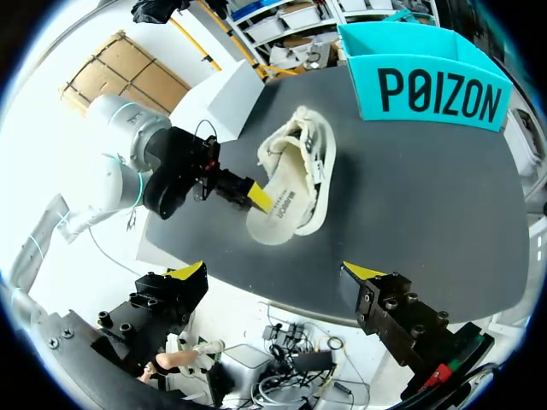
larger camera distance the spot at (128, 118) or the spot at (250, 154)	The spot at (250, 154).
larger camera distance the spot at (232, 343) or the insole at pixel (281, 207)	The spot at (232, 343).
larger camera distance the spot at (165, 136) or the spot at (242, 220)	The spot at (242, 220).
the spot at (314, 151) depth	275 mm.
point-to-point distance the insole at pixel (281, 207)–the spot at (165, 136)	188 mm.
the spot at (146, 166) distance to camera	219 mm.
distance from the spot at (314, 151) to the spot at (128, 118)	291 mm.
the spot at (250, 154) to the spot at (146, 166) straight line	280 mm.
